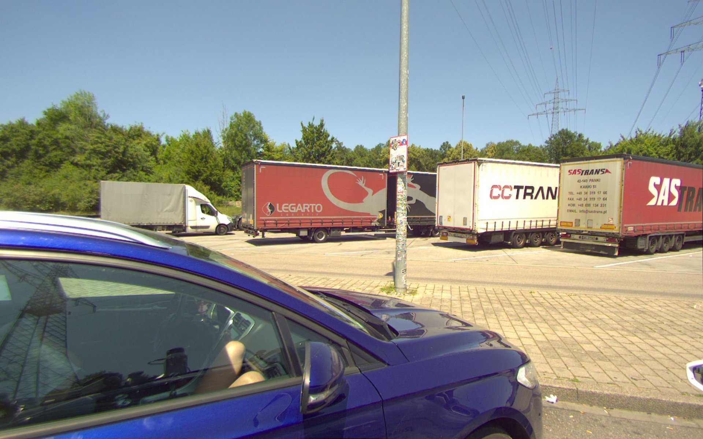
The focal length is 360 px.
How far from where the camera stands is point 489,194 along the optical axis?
16.3m

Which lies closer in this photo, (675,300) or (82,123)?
(675,300)

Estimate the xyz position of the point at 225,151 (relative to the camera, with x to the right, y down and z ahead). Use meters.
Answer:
(-14.77, -7.82, 41.38)

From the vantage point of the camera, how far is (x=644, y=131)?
1542 inches

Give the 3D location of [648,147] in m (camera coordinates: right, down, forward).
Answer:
(29.65, -7.23, 36.30)

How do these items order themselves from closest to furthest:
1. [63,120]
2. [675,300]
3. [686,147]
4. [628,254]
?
[675,300]
[628,254]
[686,147]
[63,120]

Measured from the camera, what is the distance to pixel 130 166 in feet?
123

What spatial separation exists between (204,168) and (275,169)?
872 inches

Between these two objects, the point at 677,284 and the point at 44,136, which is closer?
the point at 677,284

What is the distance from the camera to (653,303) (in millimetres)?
5963

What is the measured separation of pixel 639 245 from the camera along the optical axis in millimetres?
15608

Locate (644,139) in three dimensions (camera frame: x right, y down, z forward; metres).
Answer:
(30.74, -8.40, 38.15)

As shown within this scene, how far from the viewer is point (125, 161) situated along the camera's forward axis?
1468 inches

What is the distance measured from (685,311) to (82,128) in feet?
173

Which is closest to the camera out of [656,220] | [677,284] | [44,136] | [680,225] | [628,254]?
[677,284]

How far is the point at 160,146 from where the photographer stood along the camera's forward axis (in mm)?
43719

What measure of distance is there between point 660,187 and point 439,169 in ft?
31.7

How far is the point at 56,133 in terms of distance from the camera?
42.3m

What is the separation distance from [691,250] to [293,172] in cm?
1866

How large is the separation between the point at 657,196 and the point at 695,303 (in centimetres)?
1293

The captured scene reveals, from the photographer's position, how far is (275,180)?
17760 millimetres

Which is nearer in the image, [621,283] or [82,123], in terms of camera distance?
[621,283]

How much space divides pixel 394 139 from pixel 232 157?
37955 mm
